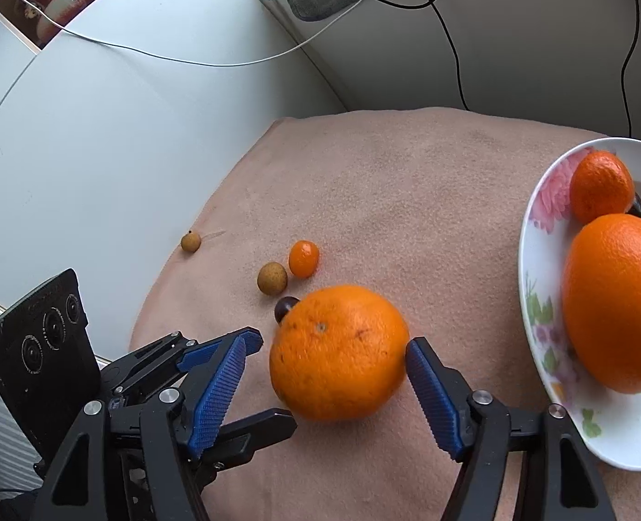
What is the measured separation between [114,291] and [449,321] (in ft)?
1.36

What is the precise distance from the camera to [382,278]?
0.601ft

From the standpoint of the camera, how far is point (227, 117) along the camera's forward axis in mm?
377

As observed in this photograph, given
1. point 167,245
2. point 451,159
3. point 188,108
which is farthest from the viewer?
point 167,245

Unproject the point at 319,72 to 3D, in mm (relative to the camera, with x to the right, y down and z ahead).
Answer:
(-3, -357, 451)

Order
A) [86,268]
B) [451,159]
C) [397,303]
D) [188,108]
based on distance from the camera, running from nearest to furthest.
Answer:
1. [397,303]
2. [451,159]
3. [86,268]
4. [188,108]

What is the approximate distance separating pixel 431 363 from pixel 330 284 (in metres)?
0.12

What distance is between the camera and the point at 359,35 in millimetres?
323

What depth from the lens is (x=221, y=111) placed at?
368mm

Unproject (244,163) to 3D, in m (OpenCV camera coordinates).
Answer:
(-0.116, -0.149, 0.406)

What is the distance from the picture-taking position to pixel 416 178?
0.677 feet

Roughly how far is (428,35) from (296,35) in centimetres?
24.5

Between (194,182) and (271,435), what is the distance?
373 millimetres

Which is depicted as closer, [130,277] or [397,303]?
[397,303]

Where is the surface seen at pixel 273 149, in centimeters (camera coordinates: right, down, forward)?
(-6.7, -15.8, 37.8)

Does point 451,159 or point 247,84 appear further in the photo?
point 247,84

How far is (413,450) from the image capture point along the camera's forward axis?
0.12 meters

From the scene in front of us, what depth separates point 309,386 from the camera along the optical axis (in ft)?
0.36

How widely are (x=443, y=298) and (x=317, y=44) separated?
46.2cm

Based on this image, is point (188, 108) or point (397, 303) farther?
point (188, 108)

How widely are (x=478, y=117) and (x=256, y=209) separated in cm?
25.7

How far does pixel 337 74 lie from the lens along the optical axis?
0.43 m

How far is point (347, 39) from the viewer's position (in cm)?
34.2
